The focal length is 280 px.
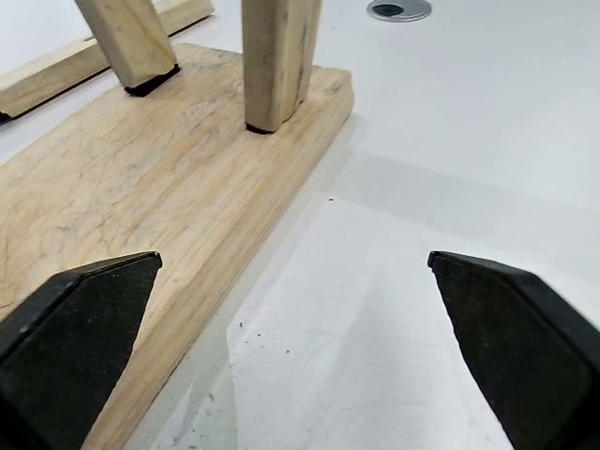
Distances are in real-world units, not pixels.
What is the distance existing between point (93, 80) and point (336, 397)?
0.984ft

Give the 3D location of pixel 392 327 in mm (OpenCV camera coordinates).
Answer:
(38, 34, 115)

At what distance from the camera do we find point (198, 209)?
12.7cm

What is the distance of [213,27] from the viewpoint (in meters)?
0.271

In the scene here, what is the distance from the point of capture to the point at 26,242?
123mm

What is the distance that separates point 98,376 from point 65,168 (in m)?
0.129

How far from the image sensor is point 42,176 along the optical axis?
145 mm

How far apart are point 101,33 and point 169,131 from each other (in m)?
0.064

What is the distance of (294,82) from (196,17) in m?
0.212

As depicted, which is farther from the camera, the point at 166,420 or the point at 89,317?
the point at 166,420

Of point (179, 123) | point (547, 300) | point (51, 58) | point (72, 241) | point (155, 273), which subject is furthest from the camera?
point (51, 58)

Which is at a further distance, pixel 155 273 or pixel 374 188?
pixel 374 188

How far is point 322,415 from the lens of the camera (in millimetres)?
102

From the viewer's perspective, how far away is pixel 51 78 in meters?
0.214

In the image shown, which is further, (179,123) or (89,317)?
(179,123)

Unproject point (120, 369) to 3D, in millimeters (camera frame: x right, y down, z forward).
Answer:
(-48, 34, 77)

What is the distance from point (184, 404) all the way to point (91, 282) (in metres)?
0.065

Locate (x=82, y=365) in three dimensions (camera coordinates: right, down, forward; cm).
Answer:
(-4.8, 2.7, 6.4)

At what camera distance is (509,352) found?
0.064m

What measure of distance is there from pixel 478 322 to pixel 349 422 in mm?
57

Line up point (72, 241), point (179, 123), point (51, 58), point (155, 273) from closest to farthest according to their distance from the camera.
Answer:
point (155, 273) → point (72, 241) → point (179, 123) → point (51, 58)

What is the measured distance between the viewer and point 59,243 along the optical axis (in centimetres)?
12.1

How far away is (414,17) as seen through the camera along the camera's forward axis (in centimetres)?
24.5
